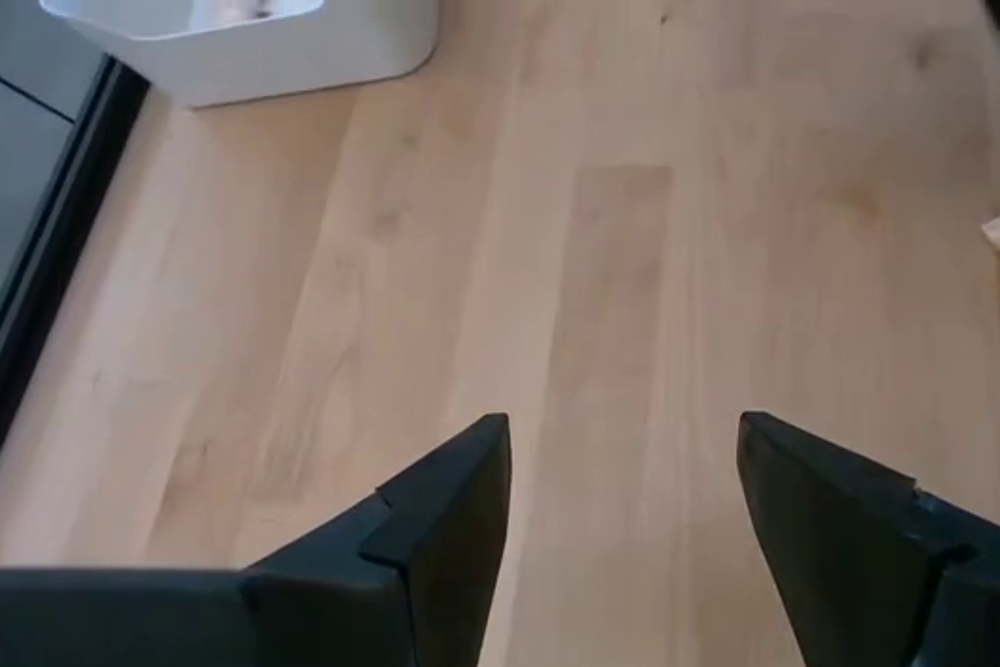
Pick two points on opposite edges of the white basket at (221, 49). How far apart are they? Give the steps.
Physical size ≈ 17.5 cm
Edge pixels: (112, 53), (430, 53)
Size in pixels = 430 - 112 = 318 px
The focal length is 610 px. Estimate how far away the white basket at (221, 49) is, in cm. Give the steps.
Depth = focal length * physical size / size in pixels = 610 * 17.5 / 318 = 33.6 cm
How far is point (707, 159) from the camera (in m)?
0.299
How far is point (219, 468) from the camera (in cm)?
29.9
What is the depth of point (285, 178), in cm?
35.0
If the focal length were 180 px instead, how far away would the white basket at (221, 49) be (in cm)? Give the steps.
Depth = focal length * physical size / size in pixels = 180 * 17.5 / 318 = 9.9 cm
